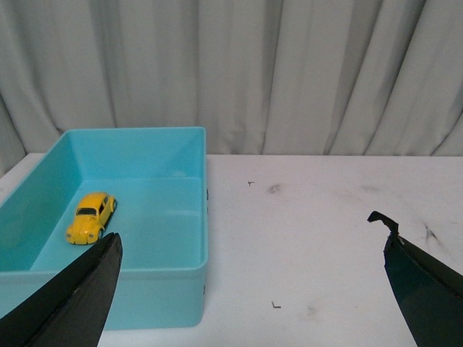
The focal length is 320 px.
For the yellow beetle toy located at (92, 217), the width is 1.8 inches.
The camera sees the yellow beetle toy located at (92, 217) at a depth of 17.7 inches.
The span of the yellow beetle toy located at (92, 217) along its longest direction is 3.3 inches.
